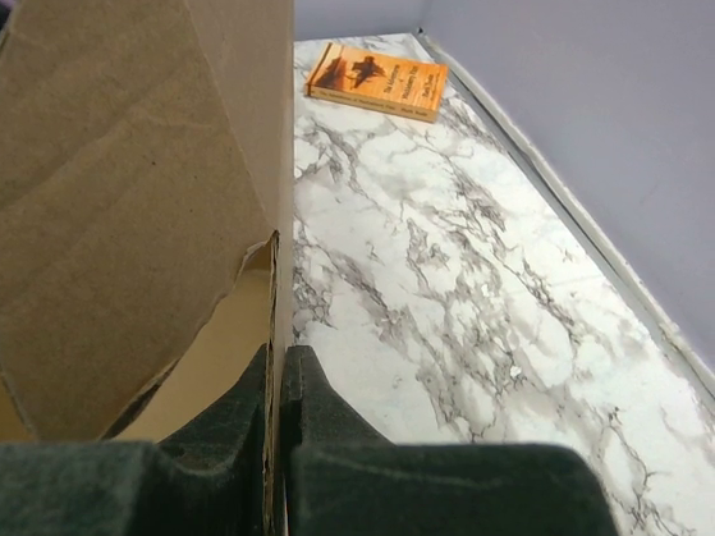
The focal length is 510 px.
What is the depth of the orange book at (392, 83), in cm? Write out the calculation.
Physical size: about 17.4 cm
Opposite edges: (314, 67), (442, 94)
Size in the image = sqrt((442 - 314)^2 + (94 - 67)^2) = 131 px
Distance from the camera = focal length * physical size / size in the image = 510 * 17.4 / 131 = 67.7 cm
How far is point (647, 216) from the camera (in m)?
0.49
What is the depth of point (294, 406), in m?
0.10
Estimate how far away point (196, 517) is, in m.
0.04
